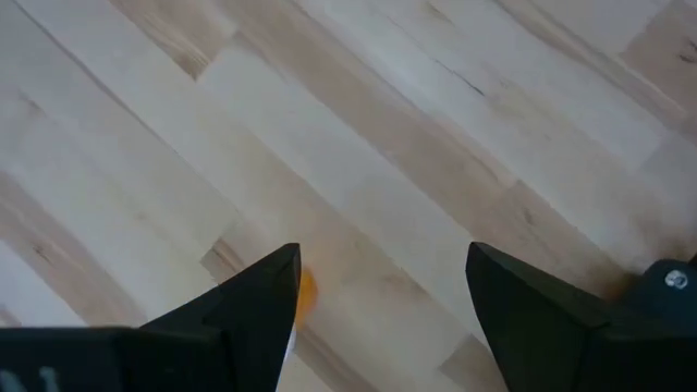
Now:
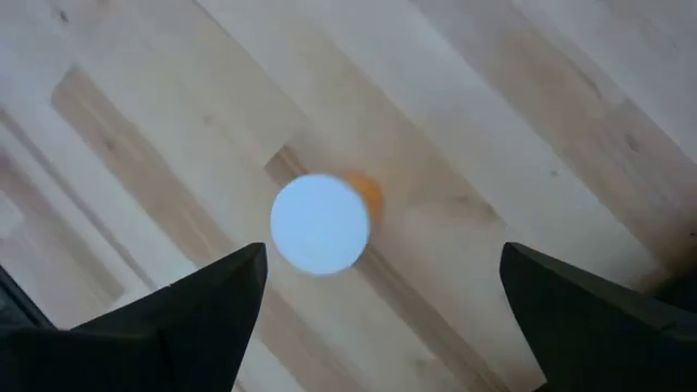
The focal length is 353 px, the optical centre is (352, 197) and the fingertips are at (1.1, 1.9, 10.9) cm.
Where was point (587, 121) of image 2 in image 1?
[490, 201]
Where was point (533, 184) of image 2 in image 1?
[452, 260]
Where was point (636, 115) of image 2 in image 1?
[528, 194]
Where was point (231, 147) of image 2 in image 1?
[166, 243]
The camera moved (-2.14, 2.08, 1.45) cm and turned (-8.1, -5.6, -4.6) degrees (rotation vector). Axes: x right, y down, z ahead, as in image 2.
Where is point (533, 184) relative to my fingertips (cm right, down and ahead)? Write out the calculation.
Match in image 1: (452, 260)
Lens distortion: small
Without the rotation = (452, 260) rotated by (8.1, 5.6, 4.6) degrees = (485, 220)
Disparity in x = 485 − 533 = -48 px
Pixels from centre = 485 − 352 = 133 px
Depth = (focal length × move right − pixels from centre × move ahead) ÷ disparity = (353 × (-2.14) − 133 × 1.45) ÷ (-48) = (-755.42 − 192.85) ÷ (-48) = -948.27 ÷ (-48) = 19.8 cm
Right of the camera = (x − centre x) × depth ÷ focal length = (533 − 352) × 19.8 ÷ 353 = 10.2 cm
Down from the camera = (y − centre y) × depth ÷ focal length = (184 − 197) × 19.8 ÷ 353 = -0.7 cm
Offset = (right, down, depth) − fingertips = (10.2, -0.7, 19.8) − (1.1, 1.9, 10.9) = (9.1, -2.6, 8.9) cm
Between the fingers? no
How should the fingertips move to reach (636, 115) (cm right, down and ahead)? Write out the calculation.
Match in image 1: (528, 194)
Lens distortion: small
Without the rotation = (528, 194) rotated by (8.1, 5.6, 4.6) degrees = (577, 159)
Disparity in x = 577 − 636 = -59 px
Pixels from centre = 577 − 352 = 225 px
Depth = (focal length × move right − pixels from centre × move ahead) ÷ disparity = (353 × (-2.14) − 225 × 1.45) ÷ (-59) = (-755.42 − 326.25) ÷ (-59) = -1081.67 ÷ (-59) = 18.3 cm
Right of the camera ≈ 14.9 cm
Down from the camera ≈ -4.3 cm
Offset = (right, down, depth) − fingertips = (14.9, -4.3, 18.3) − (1.1, 1.9, 10.9) = (13.8, -6.2, 7.4) cm
Between the fingers? no
